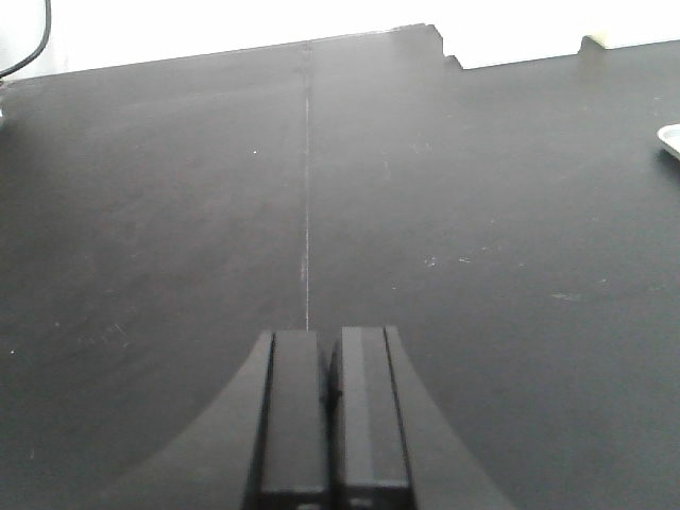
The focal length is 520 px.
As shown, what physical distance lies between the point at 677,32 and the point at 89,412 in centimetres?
67.1

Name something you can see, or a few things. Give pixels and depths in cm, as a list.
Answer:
- tray (669, 141): 40.2 cm

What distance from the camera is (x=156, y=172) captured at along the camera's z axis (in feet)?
1.619

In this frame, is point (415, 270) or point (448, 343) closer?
point (448, 343)

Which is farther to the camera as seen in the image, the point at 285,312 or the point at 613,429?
the point at 285,312

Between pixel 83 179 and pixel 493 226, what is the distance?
1.239 feet

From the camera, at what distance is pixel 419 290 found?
32.1 cm

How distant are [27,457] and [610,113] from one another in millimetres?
501

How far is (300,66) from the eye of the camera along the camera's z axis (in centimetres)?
68.3

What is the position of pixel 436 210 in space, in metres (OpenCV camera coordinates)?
(0.079, -0.015, 0.385)

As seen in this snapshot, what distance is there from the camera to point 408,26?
760mm

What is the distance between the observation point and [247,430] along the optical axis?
0.259 feet

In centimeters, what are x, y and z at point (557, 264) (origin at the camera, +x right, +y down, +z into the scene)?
(14.1, 2.0, 32.4)

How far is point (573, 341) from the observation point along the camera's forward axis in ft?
0.904

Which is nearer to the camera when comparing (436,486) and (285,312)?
(436,486)

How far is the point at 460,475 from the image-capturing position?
0.236 ft

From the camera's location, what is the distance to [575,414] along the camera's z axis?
0.794 ft

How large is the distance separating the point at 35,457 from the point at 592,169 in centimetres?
40.6
